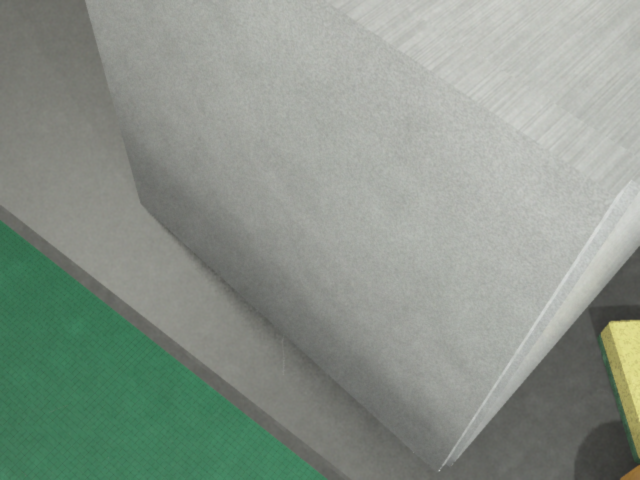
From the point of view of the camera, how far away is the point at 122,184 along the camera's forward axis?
554mm

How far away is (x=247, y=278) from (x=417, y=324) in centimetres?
16.1

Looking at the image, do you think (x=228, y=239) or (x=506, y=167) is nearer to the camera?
(x=506, y=167)

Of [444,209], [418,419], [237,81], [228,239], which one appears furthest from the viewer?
[228,239]

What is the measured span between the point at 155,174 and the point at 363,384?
189mm

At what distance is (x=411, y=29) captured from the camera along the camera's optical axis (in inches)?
9.53

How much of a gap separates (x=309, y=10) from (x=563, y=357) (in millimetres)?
330

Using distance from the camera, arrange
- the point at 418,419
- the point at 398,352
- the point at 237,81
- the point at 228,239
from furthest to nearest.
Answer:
the point at 228,239, the point at 418,419, the point at 398,352, the point at 237,81

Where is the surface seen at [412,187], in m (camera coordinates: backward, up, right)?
(-0.279, 0.020, 0.035)

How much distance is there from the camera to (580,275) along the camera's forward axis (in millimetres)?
254

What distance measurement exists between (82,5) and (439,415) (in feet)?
1.60

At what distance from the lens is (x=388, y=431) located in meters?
0.46

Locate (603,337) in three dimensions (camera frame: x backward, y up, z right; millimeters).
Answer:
(-491, -65, 189)

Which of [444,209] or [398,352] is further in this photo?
[398,352]

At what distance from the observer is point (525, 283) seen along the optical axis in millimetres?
265

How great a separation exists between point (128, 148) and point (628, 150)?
34.8 centimetres

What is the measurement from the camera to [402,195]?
28.7 centimetres

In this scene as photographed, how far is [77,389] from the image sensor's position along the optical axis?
4.074 ft

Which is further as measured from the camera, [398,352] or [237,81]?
[398,352]

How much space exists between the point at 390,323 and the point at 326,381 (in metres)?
0.13

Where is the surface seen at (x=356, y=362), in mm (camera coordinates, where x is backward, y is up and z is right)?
(-431, -71, 21)

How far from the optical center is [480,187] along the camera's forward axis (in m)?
0.25

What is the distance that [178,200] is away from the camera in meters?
0.48
